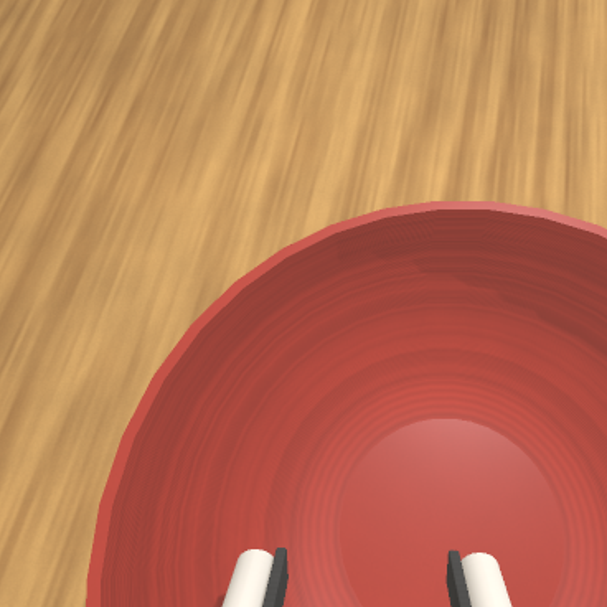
which way to nudge the arm for the bowl @ (512, 446), left or right -> right
distance from camera to the bowl @ (512, 446)? Answer in millimeters. -> 165
What is the remaining forward travel for the fingers to reach the point at (340, 353)? Answer in millimeters. -> 60
